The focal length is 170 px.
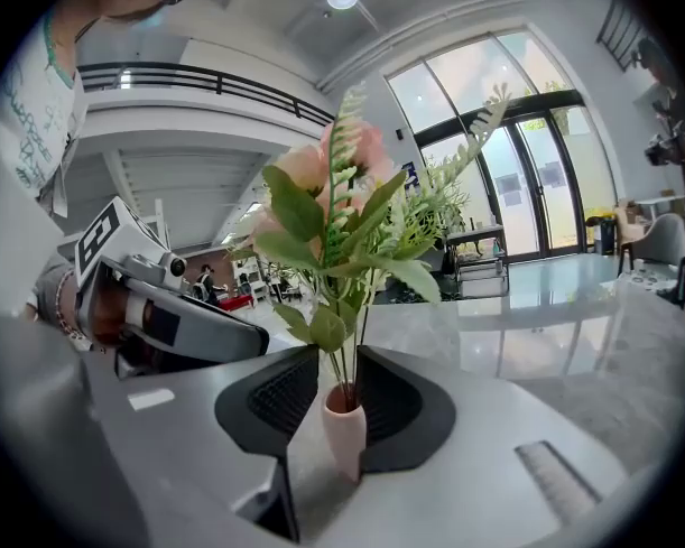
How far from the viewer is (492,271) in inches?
72.70

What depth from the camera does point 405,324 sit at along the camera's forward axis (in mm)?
419

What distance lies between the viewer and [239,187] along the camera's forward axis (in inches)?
103.39

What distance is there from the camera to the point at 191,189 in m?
2.05

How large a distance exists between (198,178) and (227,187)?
611mm

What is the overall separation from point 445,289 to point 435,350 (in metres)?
2.31

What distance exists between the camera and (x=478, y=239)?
67.89 inches

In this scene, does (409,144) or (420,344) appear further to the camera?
(409,144)

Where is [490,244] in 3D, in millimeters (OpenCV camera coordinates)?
(1984, -364, 1844)

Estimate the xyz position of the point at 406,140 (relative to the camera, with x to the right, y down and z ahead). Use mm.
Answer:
(1166, -2389, 2456)

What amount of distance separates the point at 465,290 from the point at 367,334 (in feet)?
7.67

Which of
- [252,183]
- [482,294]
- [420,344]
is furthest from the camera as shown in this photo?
[252,183]

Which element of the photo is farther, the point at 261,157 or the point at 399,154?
the point at 399,154

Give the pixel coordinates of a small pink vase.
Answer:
(345,425)

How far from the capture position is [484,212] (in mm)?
2271

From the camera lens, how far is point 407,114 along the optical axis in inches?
95.19

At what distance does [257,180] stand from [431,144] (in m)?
3.14

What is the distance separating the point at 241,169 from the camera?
7.166ft
